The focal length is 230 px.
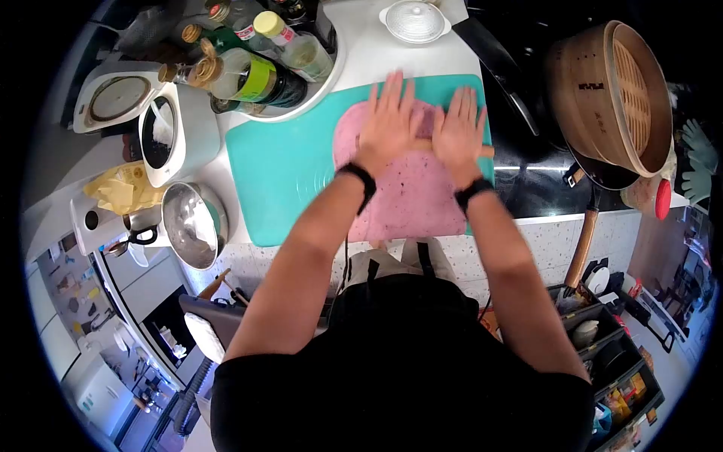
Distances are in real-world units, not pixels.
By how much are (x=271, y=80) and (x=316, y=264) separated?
0.282 metres

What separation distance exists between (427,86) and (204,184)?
619 mm

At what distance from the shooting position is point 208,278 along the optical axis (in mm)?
1718

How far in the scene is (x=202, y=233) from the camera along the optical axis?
56.9cm

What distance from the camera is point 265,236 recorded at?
21.39 inches

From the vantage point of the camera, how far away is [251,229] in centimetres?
54.1

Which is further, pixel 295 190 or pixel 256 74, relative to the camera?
pixel 295 190

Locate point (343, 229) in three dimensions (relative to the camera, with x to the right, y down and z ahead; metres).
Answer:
(-0.045, 0.005, 0.329)

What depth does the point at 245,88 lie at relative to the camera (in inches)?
8.98

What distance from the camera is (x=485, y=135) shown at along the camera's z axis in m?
0.416

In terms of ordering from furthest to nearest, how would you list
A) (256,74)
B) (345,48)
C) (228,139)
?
(228,139) → (345,48) → (256,74)

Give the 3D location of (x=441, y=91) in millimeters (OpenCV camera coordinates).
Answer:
(126, -255, 372)

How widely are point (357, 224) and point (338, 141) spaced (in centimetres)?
18.7

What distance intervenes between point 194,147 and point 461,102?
2.156 feet

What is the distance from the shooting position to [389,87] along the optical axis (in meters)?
0.361

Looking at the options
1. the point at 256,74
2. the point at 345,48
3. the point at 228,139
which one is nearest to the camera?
the point at 256,74

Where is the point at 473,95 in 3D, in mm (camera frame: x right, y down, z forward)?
(191, -254, 368)

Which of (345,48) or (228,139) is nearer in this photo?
(345,48)

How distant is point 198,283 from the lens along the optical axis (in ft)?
5.765

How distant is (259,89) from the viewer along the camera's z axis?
26.0 cm

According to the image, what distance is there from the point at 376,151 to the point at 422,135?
11.3 cm

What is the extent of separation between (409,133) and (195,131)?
55.3cm
